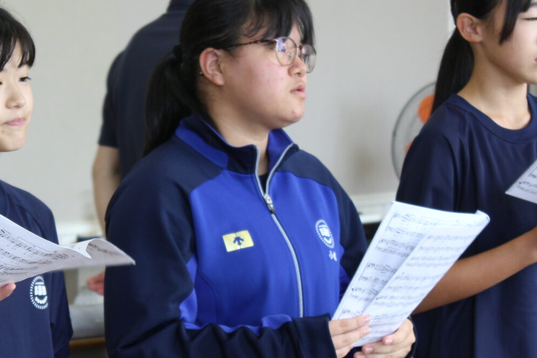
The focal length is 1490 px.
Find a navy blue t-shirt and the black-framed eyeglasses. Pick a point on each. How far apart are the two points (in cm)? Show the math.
Navy blue t-shirt: pixel (136, 81), depth ≈ 262.0 cm
Black-framed eyeglasses: pixel (289, 51), depth ≈ 200.9 cm
Difference across the image ≈ 20.4 cm
Depth difference = 262.0 − 200.9 = 61.1 cm
Distance = √(difference across the image² + depth difference²) = √(20.4² + 61.1²) = 64.4 cm
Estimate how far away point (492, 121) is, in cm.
215.8
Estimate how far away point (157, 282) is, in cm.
190.1
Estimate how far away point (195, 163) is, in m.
1.97
